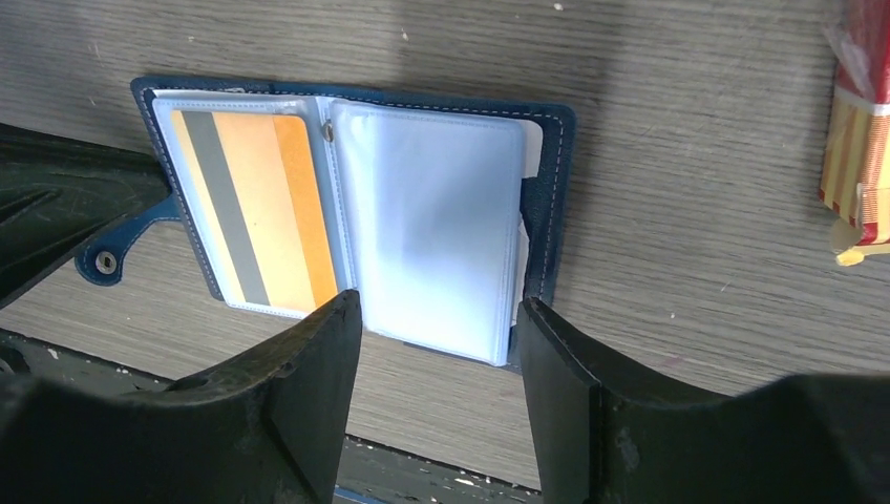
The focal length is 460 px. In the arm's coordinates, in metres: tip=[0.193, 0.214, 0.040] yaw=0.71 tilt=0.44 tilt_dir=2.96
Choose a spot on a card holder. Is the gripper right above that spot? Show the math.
Card holder: pixel (351, 191)
Spot straight below the gripper: (452, 277)
Offset right in the image: about -0.036 m
Offset up in the image: about 0.028 m
Image right, in the arm's axes = (cos(yaw), sin(yaw)) = (cos(0.71), sin(0.71)) = (0.758, 0.652)
Image up, in the arm's axes = (-sin(yaw), cos(yaw)) = (-0.652, 0.758)
Move = offset right * image right + offset up * image up = -0.036 * (0.758, 0.652) + 0.028 * (-0.652, 0.758) = (-0.046, -0.002) m
New position = tip + move = (0.193, 0.214) + (-0.046, -0.002) = (0.147, 0.212) m
Distance to move = sqrt((-0.046)^2 + (-0.002)^2) = 0.046 m
Lined up (within 0.02 m)? 0.046 >= 0.02, so no
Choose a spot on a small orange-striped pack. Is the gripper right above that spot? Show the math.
Small orange-striped pack: pixel (854, 188)
Spot straight below the gripper: (452, 277)
Offset right in the image: about 0.103 m
Offset up in the image: about 0.050 m
Image right, in the arm's axes = (cos(yaw), sin(yaw)) = (cos(0.71), sin(0.71)) = (0.758, 0.652)
Image up, in the arm's axes = (-sin(yaw), cos(yaw)) = (-0.652, 0.758)
Move = offset right * image right + offset up * image up = 0.103 * (0.758, 0.652) + 0.050 * (-0.652, 0.758) = (0.045, 0.105) m
New position = tip + move = (0.193, 0.214) + (0.045, 0.105) = (0.238, 0.319) m
Distance to move = sqrt(0.045^2 + 0.105^2) = 0.114 m
Lined up (within 0.02 m)? 0.114 >= 0.02, so no
